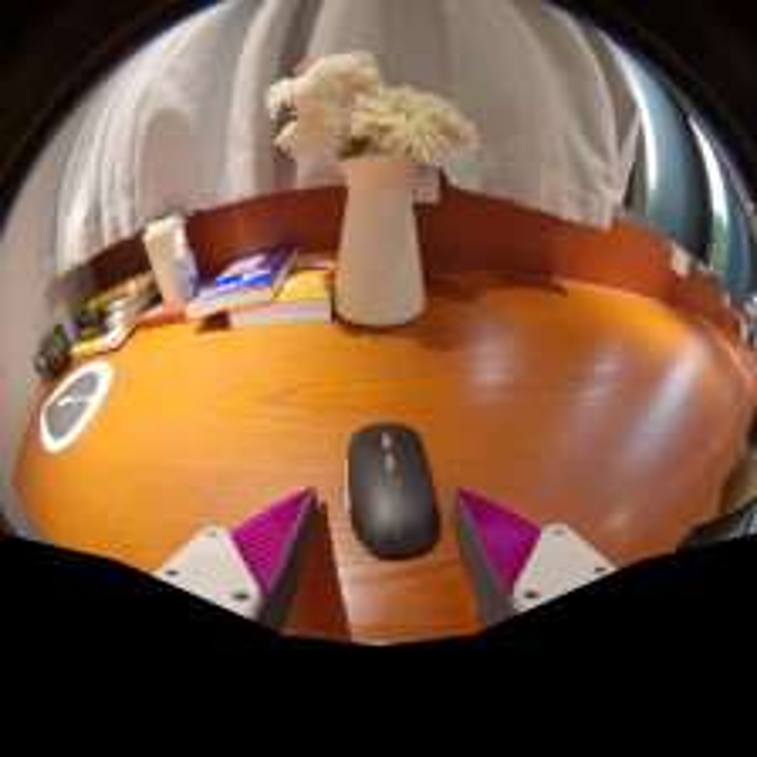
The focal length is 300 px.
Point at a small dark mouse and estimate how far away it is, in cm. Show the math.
Position in the image: (390, 484)
Edges: (349, 490), (434, 490)
Span in pixels = 434 - 349 = 85 px
True span ≈ 5.4 cm
Distance from the camera = focal length × true span / span in pixels = 300 × 5.4 / 85 = 19.1 cm
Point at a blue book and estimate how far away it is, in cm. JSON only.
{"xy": [258, 278], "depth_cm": 38.4}
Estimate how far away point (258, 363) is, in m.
0.328
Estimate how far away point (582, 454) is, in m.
0.218
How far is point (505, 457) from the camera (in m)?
0.225
